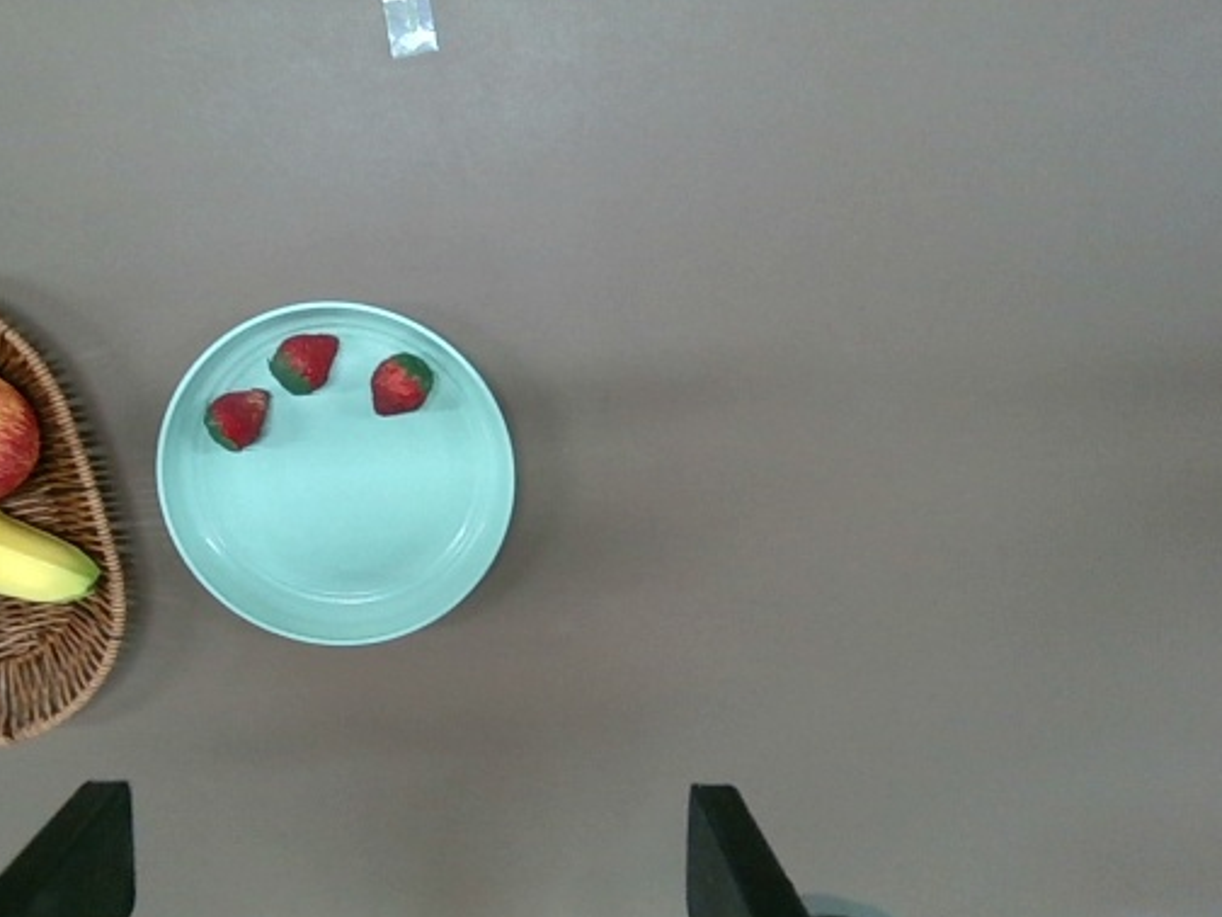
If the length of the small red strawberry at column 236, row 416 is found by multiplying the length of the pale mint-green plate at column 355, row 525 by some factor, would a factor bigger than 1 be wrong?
yes

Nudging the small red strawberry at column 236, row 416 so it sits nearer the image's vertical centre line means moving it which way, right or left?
right

